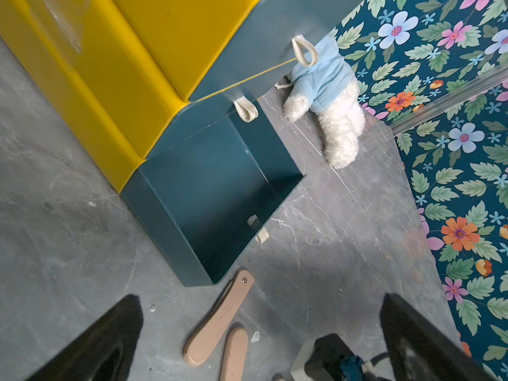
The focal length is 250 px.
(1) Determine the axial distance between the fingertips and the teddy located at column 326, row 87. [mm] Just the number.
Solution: 416
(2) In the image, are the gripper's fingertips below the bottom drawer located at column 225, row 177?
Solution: yes
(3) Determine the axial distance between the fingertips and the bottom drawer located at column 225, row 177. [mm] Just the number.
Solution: 223
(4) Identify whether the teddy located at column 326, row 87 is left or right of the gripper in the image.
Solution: right
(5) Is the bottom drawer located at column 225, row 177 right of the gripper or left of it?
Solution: left
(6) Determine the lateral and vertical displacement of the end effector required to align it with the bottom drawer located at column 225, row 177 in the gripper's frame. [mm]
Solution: left 54, down 72
